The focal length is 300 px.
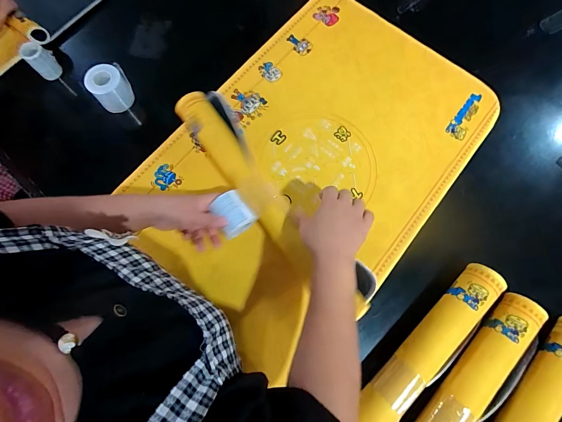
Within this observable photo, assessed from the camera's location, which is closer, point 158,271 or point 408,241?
point 158,271

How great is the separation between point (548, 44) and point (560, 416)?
0.75 m

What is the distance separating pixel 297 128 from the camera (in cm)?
61.5

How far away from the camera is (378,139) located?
610 millimetres

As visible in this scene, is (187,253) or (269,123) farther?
(269,123)

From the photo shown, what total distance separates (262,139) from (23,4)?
0.64m

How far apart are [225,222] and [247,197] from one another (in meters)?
0.08

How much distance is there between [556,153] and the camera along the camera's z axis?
61.5cm

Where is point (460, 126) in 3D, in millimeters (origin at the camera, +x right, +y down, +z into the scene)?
(370, -174, 623)

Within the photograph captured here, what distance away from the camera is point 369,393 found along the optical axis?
0.47 meters

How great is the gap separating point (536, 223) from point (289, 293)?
1.642ft

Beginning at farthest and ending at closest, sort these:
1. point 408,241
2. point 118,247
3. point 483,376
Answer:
1. point 408,241
2. point 483,376
3. point 118,247

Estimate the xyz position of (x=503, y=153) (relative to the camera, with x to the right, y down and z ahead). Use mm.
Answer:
(454, -117, 614)

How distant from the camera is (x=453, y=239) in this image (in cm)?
58.0

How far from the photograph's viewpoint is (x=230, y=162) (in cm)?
59.4

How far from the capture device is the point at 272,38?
673mm

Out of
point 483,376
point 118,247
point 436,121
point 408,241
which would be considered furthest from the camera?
point 436,121

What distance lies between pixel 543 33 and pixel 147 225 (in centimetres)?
94.2

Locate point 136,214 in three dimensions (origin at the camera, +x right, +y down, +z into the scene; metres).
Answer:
(-0.221, 0.006, 0.463)

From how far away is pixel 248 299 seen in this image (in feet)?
1.78

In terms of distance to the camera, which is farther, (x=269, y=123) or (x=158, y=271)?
(x=269, y=123)

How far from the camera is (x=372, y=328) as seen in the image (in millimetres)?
516

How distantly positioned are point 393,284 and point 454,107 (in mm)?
394
